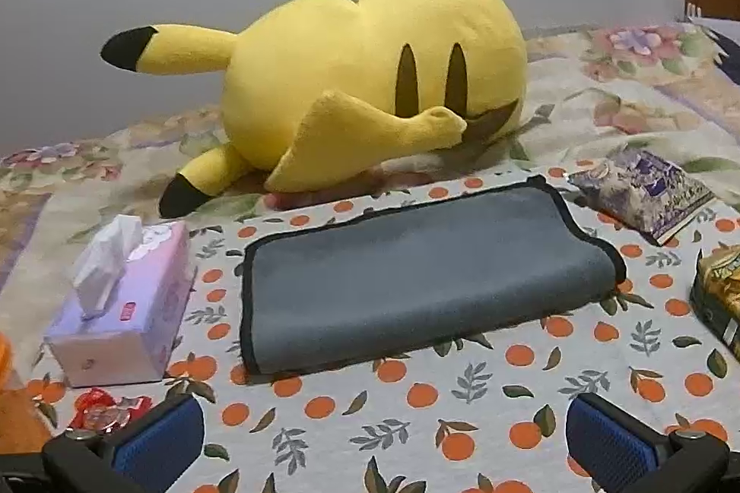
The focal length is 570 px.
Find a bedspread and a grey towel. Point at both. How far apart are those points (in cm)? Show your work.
Bedspread: pixel (605, 90), depth ~ 80.9 cm
Grey towel: pixel (389, 281), depth ~ 45.0 cm
Gap in the image plane ~ 44.3 cm
Depth gap = 80.9 - 45.0 = 35.9 cm
Distance = sqrt(gap in the image plane**2 + depth gap**2) = sqrt(44.3**2 + 35.9**2) = 57.0 cm
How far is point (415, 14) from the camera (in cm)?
61.5
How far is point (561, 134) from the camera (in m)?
0.708
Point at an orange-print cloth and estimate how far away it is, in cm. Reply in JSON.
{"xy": [436, 450], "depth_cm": 33.1}
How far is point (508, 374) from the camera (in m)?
0.373
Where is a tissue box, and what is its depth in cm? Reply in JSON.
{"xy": [115, 346], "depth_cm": 38.2}
